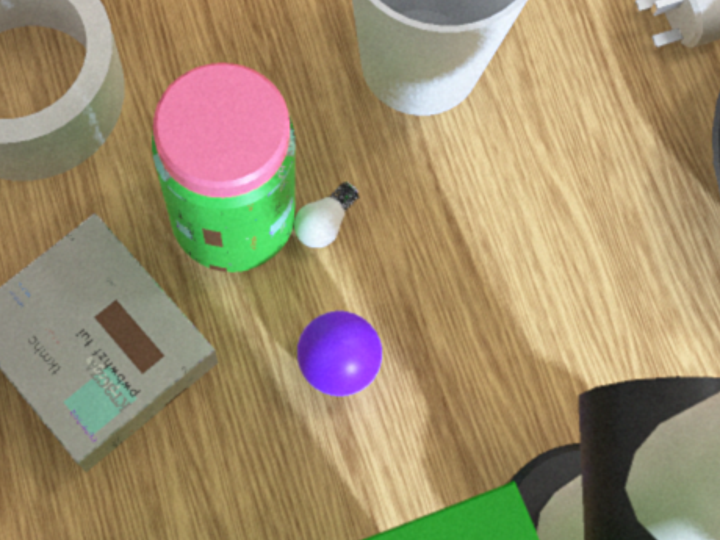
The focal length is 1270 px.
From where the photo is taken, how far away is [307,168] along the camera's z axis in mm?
644

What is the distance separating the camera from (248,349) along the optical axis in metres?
0.613

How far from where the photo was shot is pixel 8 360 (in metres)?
0.578

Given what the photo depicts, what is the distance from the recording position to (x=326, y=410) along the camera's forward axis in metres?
0.606

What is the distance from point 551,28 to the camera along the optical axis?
675 mm

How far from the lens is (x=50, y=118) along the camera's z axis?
593 mm

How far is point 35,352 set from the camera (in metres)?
0.580

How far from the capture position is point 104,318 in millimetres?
587

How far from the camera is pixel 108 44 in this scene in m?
0.607
